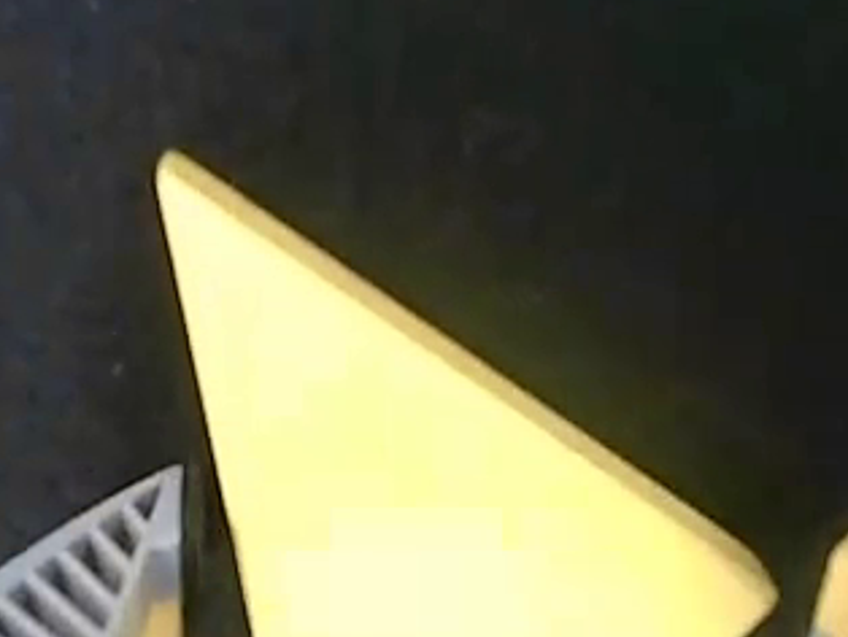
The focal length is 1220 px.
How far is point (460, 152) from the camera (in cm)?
10.8
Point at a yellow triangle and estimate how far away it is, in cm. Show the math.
Position in the image: (482, 603)
Endpoints: (241, 574), (656, 486)
Size in the image = sqrt((656 - 241)^2 + (574 - 486)^2) = 424 px
Physical size: about 3.9 cm
Depth = focal length * physical size / size in the image = 1220 * 3.9 / 424 = 11.2 cm
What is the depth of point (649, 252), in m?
0.11
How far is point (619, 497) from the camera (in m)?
0.11
